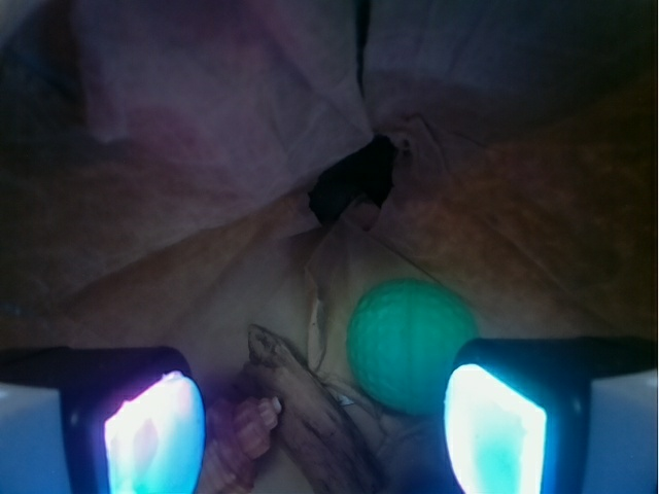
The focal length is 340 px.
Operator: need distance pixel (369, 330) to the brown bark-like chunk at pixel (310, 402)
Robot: 3.1 centimetres
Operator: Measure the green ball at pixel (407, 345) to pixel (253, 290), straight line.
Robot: 6.1 centimetres
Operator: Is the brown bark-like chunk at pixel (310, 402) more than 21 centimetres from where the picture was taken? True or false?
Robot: False
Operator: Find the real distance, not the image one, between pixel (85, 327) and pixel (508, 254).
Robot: 13.3 centimetres
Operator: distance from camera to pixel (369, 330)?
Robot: 9.4 centimetres
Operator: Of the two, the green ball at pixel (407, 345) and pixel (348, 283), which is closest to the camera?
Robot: The green ball at pixel (407, 345)
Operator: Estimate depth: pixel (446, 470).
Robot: 10.6 centimetres
